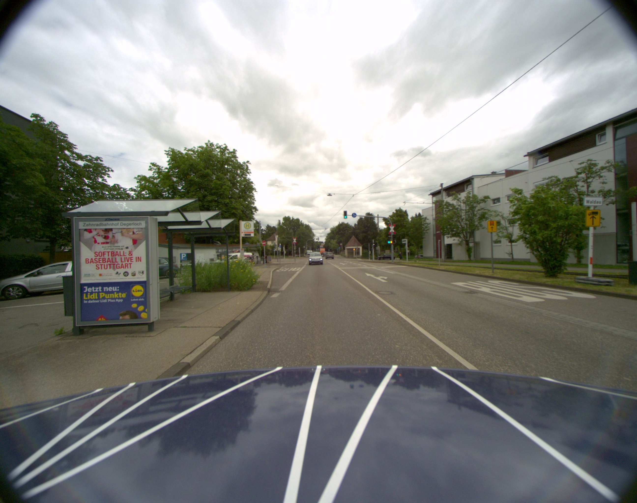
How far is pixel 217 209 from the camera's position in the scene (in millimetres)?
27212

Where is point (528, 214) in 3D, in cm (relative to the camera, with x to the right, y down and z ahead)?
(886, -166, 948)

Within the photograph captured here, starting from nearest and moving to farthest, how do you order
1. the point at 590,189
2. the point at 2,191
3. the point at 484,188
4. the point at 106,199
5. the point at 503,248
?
the point at 2,191, the point at 106,199, the point at 590,189, the point at 503,248, the point at 484,188

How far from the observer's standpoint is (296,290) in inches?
408

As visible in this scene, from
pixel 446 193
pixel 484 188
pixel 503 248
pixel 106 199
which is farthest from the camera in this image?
pixel 446 193

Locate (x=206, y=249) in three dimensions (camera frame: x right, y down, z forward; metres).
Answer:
(-13.60, -0.49, 26.83)

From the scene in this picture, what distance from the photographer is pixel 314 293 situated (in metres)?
9.39

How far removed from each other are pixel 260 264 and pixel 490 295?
28.3 m

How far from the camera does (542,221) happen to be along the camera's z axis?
29.5ft

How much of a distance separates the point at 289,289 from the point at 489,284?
30.5 ft

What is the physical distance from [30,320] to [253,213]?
101ft

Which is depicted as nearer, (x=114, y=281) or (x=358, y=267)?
(x=114, y=281)

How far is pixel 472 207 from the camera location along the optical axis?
26770mm

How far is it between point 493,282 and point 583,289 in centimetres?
313

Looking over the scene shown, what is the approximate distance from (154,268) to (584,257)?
28.8m

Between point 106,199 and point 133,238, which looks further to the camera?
point 106,199

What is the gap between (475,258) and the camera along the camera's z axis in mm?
28896

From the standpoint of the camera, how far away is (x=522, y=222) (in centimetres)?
1028

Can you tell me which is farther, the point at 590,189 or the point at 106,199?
the point at 590,189

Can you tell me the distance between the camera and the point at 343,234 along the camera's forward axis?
3014 inches

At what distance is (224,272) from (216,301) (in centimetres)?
140

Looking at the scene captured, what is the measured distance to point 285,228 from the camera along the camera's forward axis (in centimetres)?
7592

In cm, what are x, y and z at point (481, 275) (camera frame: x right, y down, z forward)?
(888, 121, 1231)
